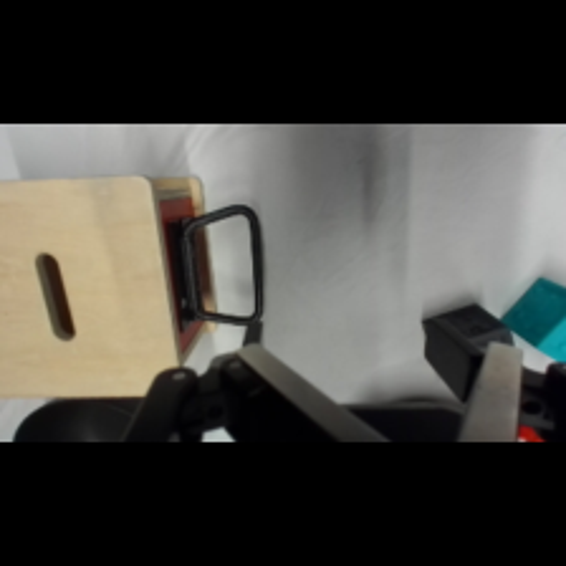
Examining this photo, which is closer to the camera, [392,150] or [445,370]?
[445,370]

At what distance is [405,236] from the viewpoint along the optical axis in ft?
0.939

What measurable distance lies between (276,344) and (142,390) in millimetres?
142

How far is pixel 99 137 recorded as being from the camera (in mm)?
274

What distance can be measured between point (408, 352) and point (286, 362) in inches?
5.07

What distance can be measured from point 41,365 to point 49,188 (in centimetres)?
12.6

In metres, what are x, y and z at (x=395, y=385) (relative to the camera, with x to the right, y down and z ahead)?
(0.122, 0.108, 0.334)

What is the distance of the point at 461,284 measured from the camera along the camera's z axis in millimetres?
297

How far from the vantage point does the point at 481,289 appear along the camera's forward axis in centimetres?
29.7

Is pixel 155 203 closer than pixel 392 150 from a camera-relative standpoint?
Yes

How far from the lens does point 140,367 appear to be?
21.8cm

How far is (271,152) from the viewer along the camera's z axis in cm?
27.1

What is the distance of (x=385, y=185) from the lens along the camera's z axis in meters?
0.274

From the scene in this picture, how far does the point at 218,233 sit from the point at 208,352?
0.131m

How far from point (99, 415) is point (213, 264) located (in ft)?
0.758

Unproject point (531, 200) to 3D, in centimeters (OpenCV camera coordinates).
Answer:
(21.9, -7.6, 27.1)

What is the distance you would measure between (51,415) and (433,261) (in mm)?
418

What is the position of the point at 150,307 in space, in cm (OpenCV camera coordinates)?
(-8.9, 1.4, 20.4)

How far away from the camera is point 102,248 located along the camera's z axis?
19.4 cm

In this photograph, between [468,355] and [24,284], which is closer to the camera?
[468,355]

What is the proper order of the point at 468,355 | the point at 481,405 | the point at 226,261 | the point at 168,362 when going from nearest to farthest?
1. the point at 481,405
2. the point at 468,355
3. the point at 168,362
4. the point at 226,261

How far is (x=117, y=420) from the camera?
1.178 feet

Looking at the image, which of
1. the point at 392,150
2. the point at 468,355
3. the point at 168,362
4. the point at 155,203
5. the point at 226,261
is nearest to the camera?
the point at 468,355
